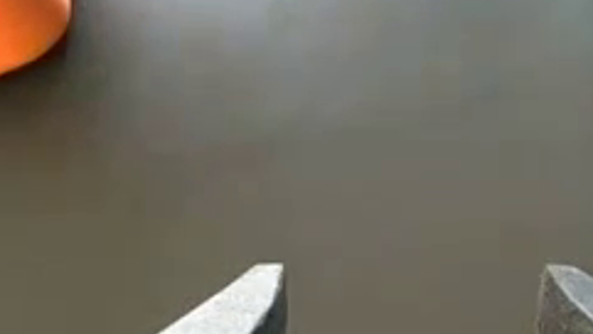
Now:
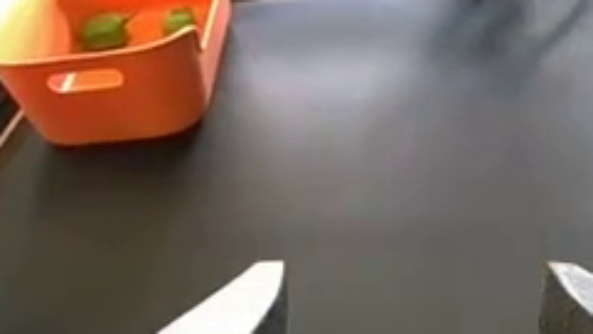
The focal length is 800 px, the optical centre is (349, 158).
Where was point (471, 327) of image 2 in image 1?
[434, 240]
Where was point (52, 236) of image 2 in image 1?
out of view
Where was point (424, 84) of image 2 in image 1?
out of view
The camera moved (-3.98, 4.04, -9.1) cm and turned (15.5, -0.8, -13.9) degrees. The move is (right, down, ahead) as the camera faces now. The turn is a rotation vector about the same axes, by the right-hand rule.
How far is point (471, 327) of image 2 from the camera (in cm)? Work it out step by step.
Same point in image 1: (434, 240)
Lens distortion: small
Without the rotation = (434, 240) rotated by (-15.5, 0.8, 13.9) degrees = (400, 490)
Disparity in y = 490 - 327 = 163 px
Pixels from centre = 490 - 158 = 332 px
Depth = (focal length * move down - pixels from centre * move ahead) / disparity = (800 * 4.04 - 332 * (-9.1)) / 163 = (3232 - (-3021.2)) / 163 = 6253.2 / 163 = 38.4 cm
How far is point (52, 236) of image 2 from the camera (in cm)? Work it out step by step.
Same point in image 1: out of view, so can't triangulate
Estimated depth ≈ 48.1 cm
